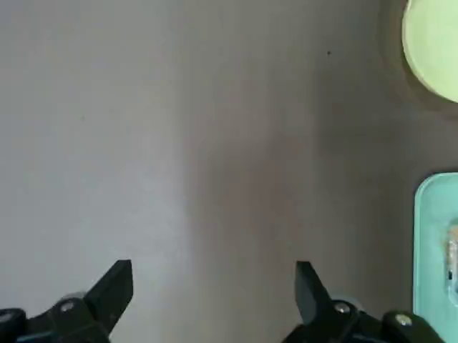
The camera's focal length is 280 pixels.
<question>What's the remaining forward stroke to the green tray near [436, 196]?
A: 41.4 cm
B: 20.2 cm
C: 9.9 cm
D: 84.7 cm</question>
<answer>B</answer>
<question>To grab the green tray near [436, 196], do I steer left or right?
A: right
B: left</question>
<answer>A</answer>
